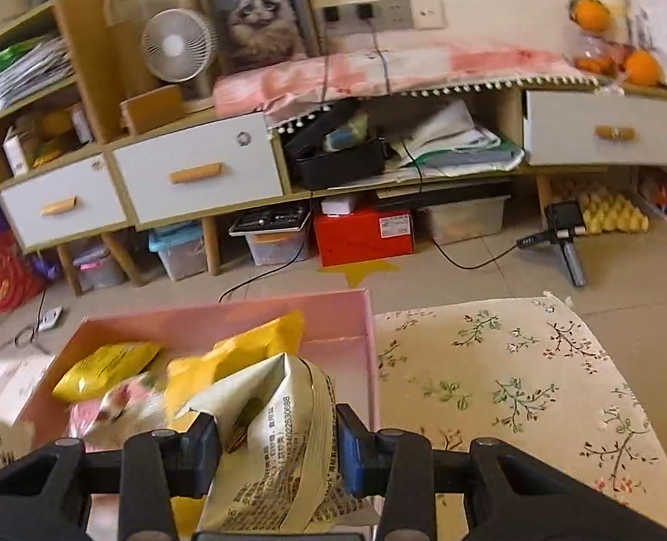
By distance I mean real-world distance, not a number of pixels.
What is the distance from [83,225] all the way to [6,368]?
28.52 inches

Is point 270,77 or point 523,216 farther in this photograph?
point 523,216

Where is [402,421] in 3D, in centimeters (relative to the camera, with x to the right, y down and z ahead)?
(4.7, 9.6, 27.0)

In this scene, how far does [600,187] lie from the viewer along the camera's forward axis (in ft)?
3.720

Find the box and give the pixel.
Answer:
[366, 337]

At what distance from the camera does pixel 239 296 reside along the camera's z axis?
102.7 centimetres

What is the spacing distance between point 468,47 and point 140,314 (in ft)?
2.994

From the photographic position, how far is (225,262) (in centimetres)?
114.4

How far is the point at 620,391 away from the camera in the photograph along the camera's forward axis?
0.253 metres

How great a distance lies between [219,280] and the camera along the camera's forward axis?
1093 millimetres

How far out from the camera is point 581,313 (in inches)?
31.41

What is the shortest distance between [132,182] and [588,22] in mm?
1257

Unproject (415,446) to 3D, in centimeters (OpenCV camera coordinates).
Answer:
(1.9, 3.8, 8.9)

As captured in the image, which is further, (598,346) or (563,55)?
(563,55)

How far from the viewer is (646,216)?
3.332ft

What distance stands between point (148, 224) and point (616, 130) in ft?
3.797

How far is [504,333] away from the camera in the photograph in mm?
327

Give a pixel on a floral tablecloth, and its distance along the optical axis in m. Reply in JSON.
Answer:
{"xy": [546, 372], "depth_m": 0.284}
